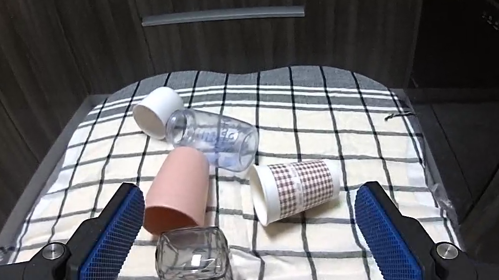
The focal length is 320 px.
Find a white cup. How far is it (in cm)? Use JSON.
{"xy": [158, 110], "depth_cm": 46.1}
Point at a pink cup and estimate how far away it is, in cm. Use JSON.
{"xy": [177, 192], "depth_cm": 32.6}
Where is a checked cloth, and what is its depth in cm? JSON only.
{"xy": [322, 262], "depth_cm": 30.7}
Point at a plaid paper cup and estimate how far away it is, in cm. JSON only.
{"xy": [294, 189], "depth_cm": 32.9}
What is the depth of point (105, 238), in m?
0.081
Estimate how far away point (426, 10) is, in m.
0.874
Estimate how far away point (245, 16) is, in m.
1.056
